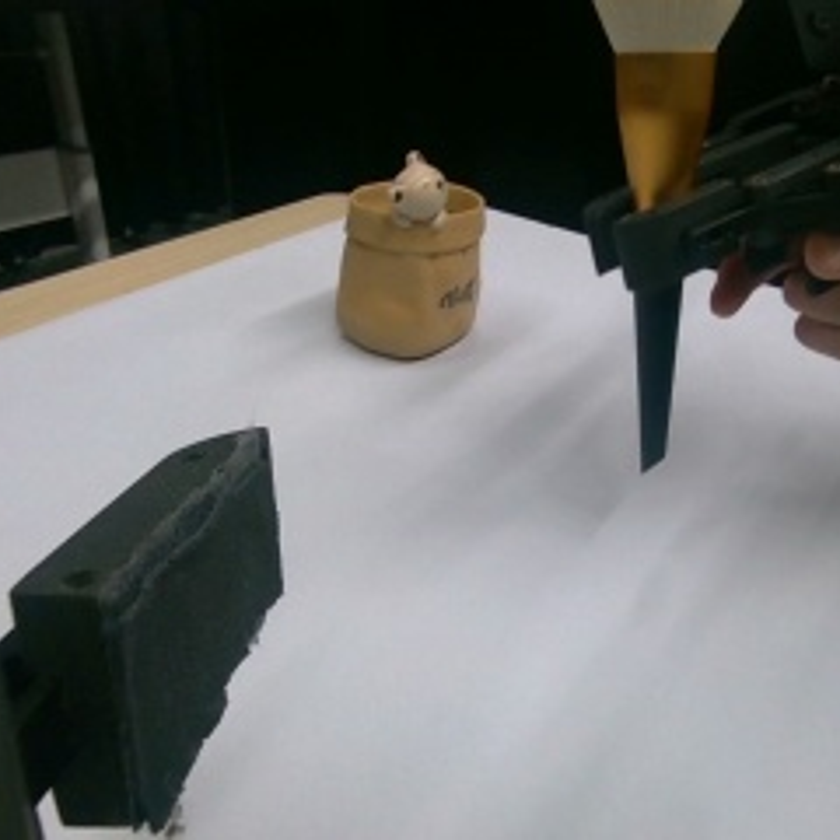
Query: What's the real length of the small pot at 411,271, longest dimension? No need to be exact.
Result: Probably 10 cm.
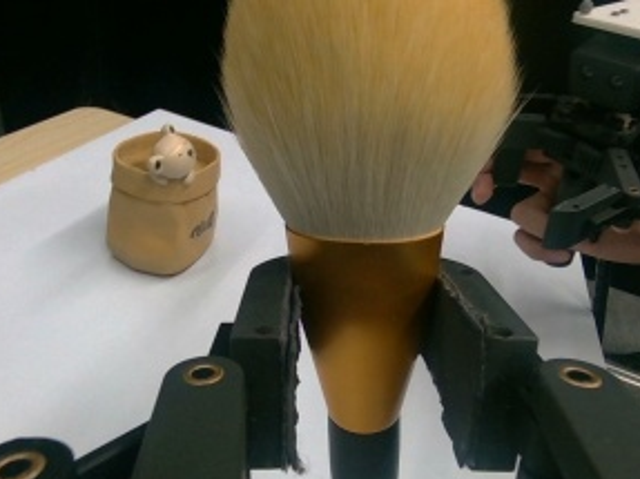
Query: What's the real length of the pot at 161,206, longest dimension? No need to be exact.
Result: Probably 10 cm.
